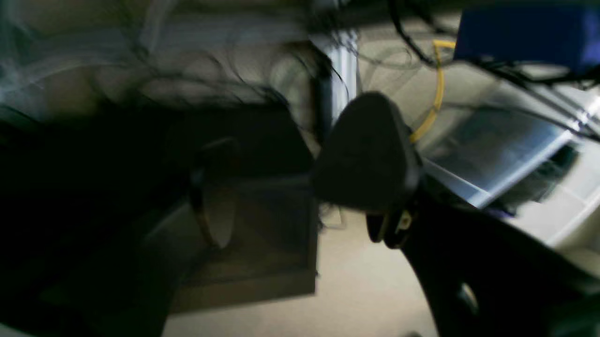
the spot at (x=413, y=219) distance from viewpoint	3.1 inches
